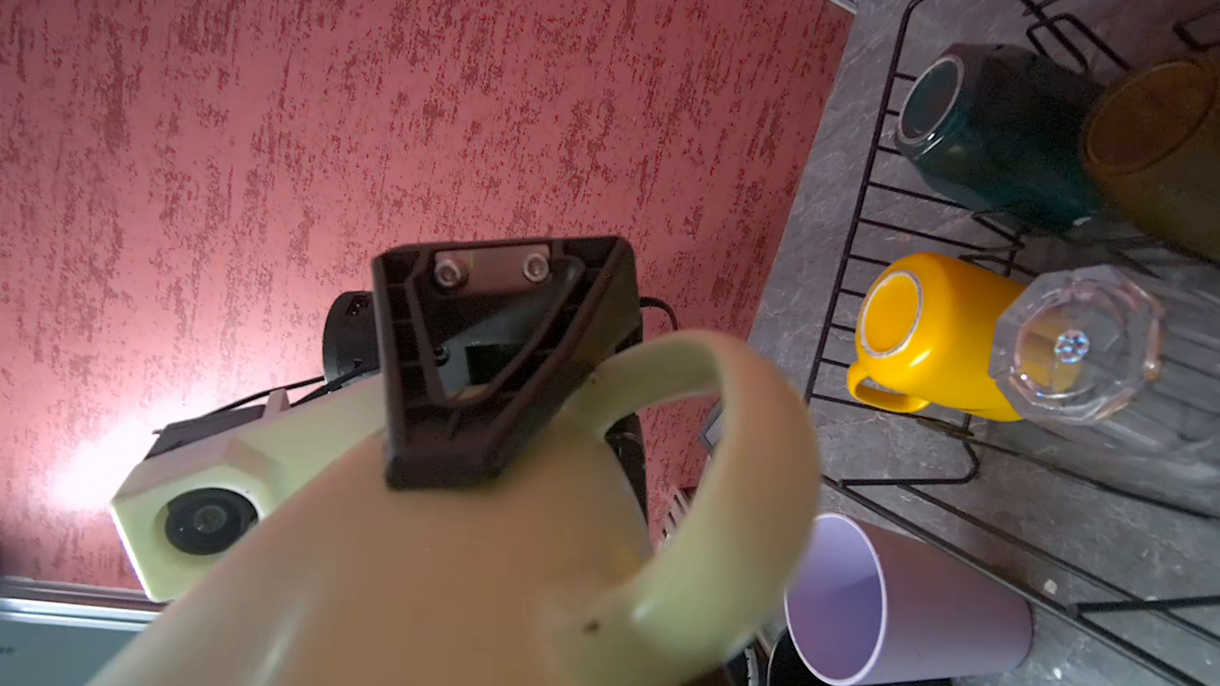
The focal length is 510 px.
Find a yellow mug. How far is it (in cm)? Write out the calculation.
Position in the image: (925, 336)
Edge pixels: (933, 403), (946, 256)
Size in the image = sqrt((946 - 933)^2 + (403 - 256)^2) = 148 px
Actual size: about 8.1 cm
Distance = focal length * actual size / size in the image = 510 * 8.1 / 148 = 27.9 cm
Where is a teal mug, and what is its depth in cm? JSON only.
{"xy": [989, 123], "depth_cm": 27.5}
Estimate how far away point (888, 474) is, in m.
0.445
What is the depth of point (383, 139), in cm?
62.7
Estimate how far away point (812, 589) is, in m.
0.344
